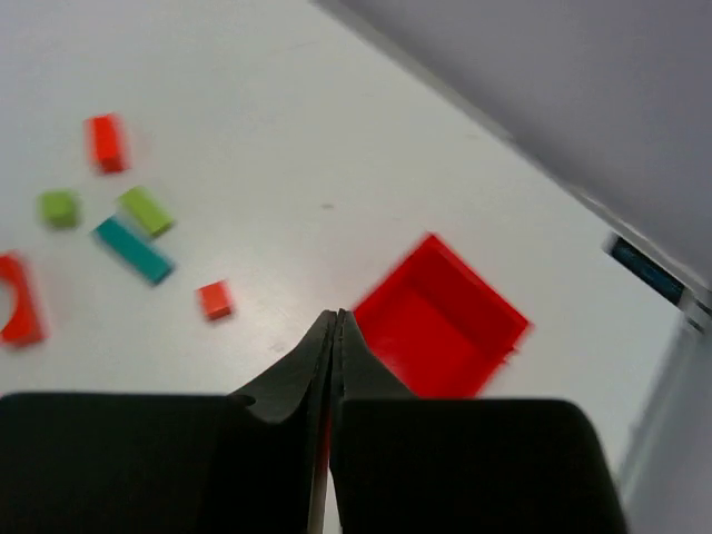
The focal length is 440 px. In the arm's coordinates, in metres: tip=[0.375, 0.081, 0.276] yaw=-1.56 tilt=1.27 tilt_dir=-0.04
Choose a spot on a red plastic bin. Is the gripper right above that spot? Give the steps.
Red plastic bin: at (438, 327)
Spot straight below the gripper: (296, 399)
Error right in the image: about 0.137 m
Error up in the image: about 0.073 m
Image right, in the arm's axes = (cos(yaw), sin(yaw)) = (cos(-1.56), sin(-1.56)) = (0.011, -1.000)
Image up, in the arm's axes = (-sin(yaw), cos(yaw)) = (1.000, 0.011)
Move = error right * image right + error up * image up = 0.137 * (0.011, -1.000) + 0.073 * (1.000, 0.011) = (0.075, -0.136) m
New position = tip + move = (0.375, 0.081) + (0.075, -0.136) = (0.450, -0.055) m
Distance to move = sqrt(0.075^2 + (-0.136)^2) = 0.155 m
Lined up (within 0.02 m)? 0.155 >= 0.02, so no
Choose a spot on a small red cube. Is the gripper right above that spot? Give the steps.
Small red cube: at (216, 300)
Spot straight below the gripper: (296, 399)
Error right in the image: about -0.077 m
Error up in the image: about 0.079 m
Image right, in the arm's axes = (cos(yaw), sin(yaw)) = (cos(-1.56), sin(-1.56)) = (0.011, -1.000)
Image up, in the arm's axes = (-sin(yaw), cos(yaw)) = (1.000, 0.011)
Move = error right * image right + error up * image up = -0.077 * (0.011, -1.000) + 0.079 * (1.000, 0.011) = (0.078, 0.078) m
New position = tip + move = (0.375, 0.081) + (0.078, 0.078) = (0.453, 0.159) m
Distance to move = sqrt(0.078^2 + 0.078^2) = 0.110 m
Lined up (within 0.02 m)? 0.110 >= 0.02, so no
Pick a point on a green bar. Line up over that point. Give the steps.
Green bar: at (137, 200)
Spot straight below the gripper: (296, 399)
Error right in the image: about -0.165 m
Error up in the image: about 0.178 m
Image right, in the arm's axes = (cos(yaw), sin(yaw)) = (cos(-1.56), sin(-1.56)) = (0.011, -1.000)
Image up, in the arm's axes = (-sin(yaw), cos(yaw)) = (1.000, 0.011)
Move = error right * image right + error up * image up = -0.165 * (0.011, -1.000) + 0.178 * (1.000, 0.011) = (0.176, 0.167) m
New position = tip + move = (0.375, 0.081) + (0.176, 0.167) = (0.551, 0.248) m
Distance to move = sqrt(0.176^2 + 0.167^2) = 0.243 m
Lined up already (within 0.02 m)? 0.243 >= 0.02, so no
